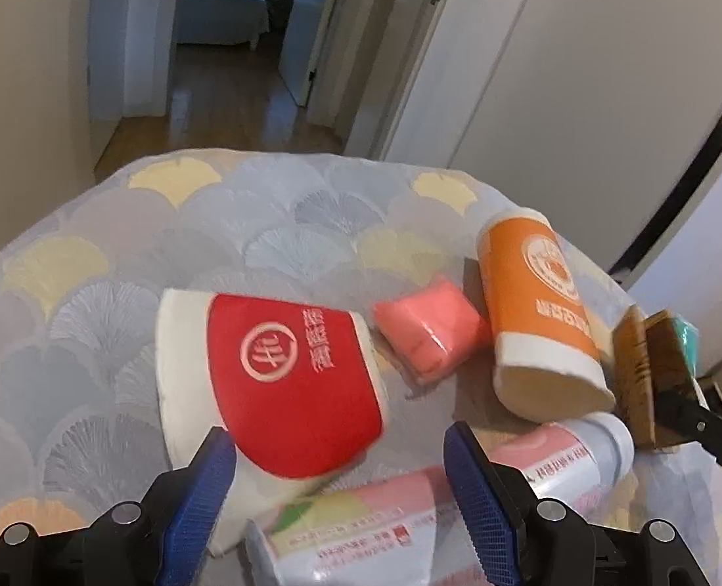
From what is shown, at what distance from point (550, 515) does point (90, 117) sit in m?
2.372

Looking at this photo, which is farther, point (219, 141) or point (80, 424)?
point (219, 141)

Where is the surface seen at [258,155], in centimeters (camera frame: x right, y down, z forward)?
(-6.9, -9.6, 26.2)

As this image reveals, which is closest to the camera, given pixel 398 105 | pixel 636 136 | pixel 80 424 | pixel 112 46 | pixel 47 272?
pixel 80 424

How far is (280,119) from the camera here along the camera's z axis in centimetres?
209.5

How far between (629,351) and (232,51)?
139.55 inches

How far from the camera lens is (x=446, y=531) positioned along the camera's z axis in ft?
0.317

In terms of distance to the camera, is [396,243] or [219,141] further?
[219,141]

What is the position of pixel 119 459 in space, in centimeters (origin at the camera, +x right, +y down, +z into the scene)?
(-8.8, 6.0, 12.0)

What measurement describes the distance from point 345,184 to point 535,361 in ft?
0.566

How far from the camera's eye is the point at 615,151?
1.834 ft

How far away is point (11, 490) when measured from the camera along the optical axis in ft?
0.306

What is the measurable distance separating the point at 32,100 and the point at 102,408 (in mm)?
728

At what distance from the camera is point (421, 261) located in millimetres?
241

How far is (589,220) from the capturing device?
62.8 centimetres

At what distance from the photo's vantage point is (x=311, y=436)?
0.401ft

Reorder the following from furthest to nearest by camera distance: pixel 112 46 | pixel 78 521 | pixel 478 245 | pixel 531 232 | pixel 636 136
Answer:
pixel 112 46 → pixel 636 136 → pixel 478 245 → pixel 531 232 → pixel 78 521

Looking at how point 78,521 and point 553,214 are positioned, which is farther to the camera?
point 553,214

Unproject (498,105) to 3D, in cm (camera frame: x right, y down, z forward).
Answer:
(32.4, -44.7, 84.2)

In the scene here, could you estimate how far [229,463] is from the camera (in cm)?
10.2

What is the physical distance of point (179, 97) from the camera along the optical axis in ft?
6.675

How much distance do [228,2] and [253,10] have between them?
0.224 metres

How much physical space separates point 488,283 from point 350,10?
1.999 m
